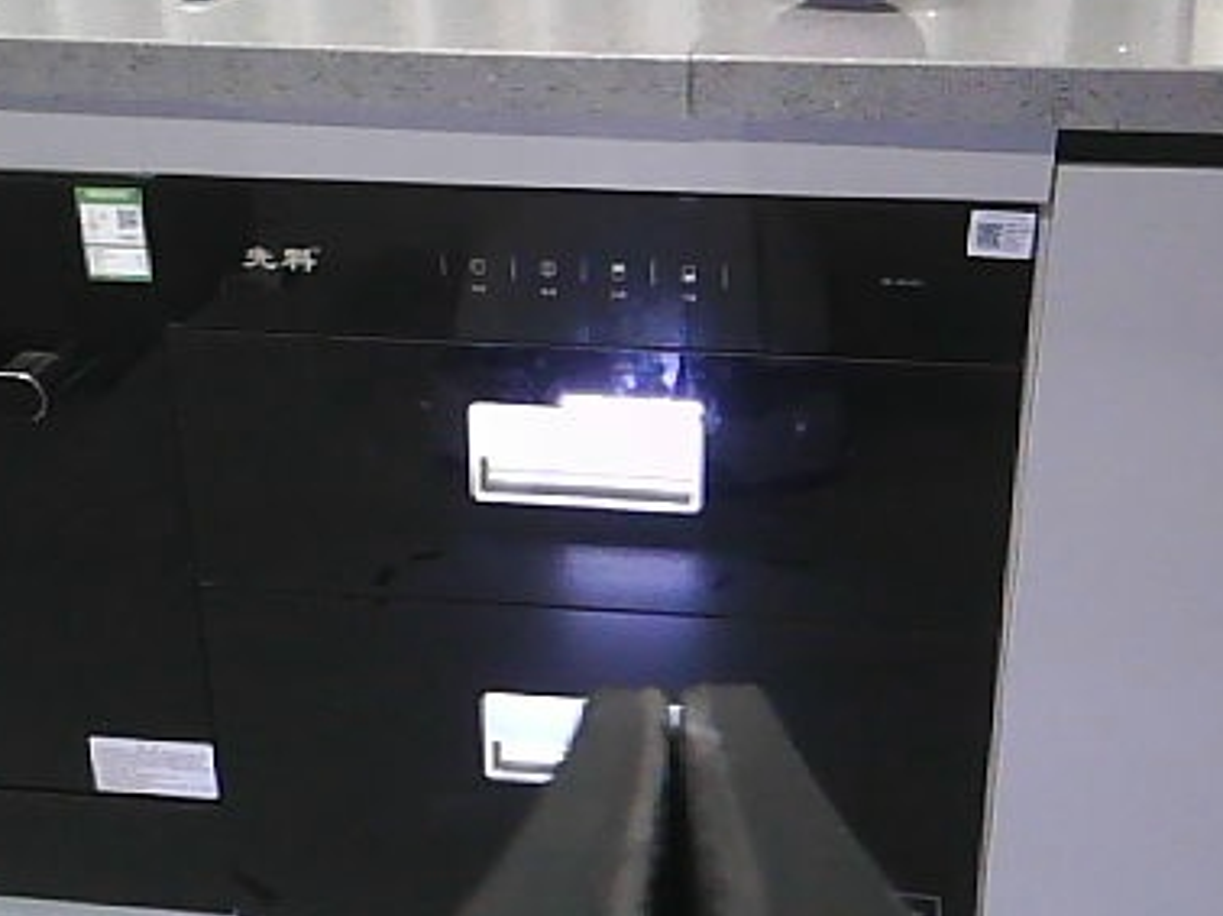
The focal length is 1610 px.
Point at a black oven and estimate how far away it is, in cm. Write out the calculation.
Position in the image: (532, 448)
Endpoints: (200, 546), (1002, 579)
Size in the image = sqrt((1002 - 200)**2 + (579 - 546)**2) = 803 px
Physical size ~ 57.7 cm
Distance = focal length * physical size / size in the image = 1610 * 57.7 / 803 = 115.7 cm
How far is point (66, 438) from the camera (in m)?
1.16
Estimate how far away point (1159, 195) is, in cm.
99.0
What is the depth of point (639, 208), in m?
1.04
